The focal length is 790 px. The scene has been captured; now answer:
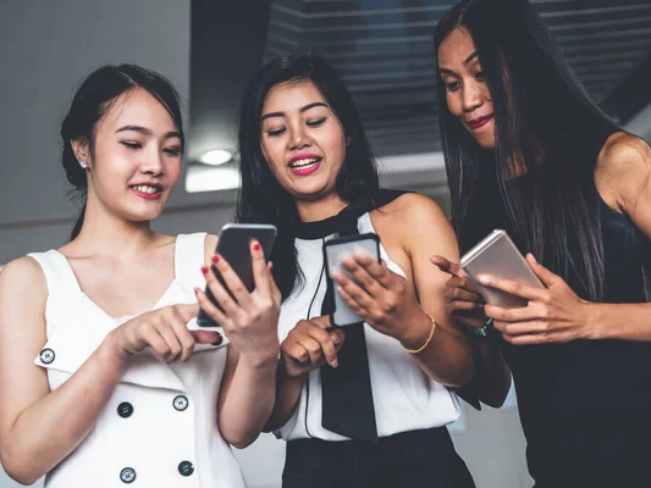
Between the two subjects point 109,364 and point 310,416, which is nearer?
point 109,364

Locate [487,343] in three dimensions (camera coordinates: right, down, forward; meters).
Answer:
(0.33, 0.20, 1.59)

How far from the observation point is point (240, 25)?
297cm

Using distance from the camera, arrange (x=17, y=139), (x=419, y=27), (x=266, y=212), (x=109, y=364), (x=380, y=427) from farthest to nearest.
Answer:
(x=17, y=139), (x=419, y=27), (x=266, y=212), (x=380, y=427), (x=109, y=364)

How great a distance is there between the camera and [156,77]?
157 cm

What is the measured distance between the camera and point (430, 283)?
1525 mm

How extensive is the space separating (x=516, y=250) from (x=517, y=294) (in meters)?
0.09

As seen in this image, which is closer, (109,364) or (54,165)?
(109,364)

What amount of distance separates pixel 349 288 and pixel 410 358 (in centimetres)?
37

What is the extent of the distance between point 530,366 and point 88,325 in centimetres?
80

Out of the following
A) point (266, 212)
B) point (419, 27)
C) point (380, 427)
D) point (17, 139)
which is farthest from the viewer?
point (17, 139)

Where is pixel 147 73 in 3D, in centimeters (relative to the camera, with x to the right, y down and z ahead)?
(-35, -34, 157)

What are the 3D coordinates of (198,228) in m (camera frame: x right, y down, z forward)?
(-0.82, -0.10, 5.16)

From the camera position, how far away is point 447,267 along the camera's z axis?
1.43 m

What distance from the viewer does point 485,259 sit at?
1.24m

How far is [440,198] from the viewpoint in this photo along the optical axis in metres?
5.25

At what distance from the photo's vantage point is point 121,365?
4.11 feet

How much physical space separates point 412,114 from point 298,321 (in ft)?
9.02

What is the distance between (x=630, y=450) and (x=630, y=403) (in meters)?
0.08

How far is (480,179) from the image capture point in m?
1.78

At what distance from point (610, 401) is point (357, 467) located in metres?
0.46

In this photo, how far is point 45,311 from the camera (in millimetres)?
1365
